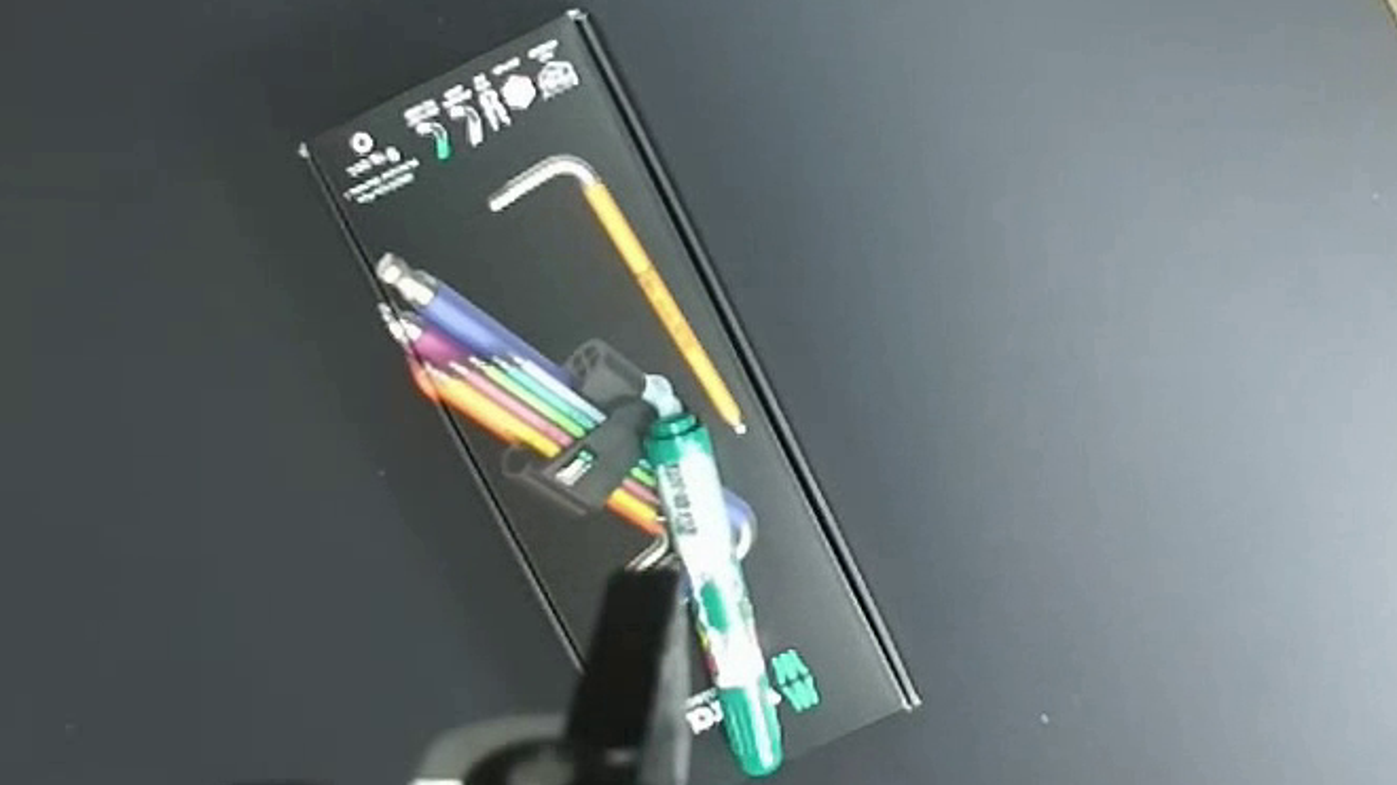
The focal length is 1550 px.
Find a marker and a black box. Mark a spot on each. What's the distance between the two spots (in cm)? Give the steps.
Marker: pixel (674, 443), depth: about 46.6 cm
Black box: pixel (496, 189), depth: about 46.5 cm
Difference in the image plane: about 9.3 cm
Depth difference = 46.6 - 46.5 = 0.1 cm
Total distance = sqrt(difference in the image plane^2 + depth difference^2) = sqrt(9.3^2 + 0.1^2) = 9.3 cm
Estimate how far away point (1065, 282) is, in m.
0.508
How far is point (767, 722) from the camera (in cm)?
49.5
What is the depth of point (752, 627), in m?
0.493
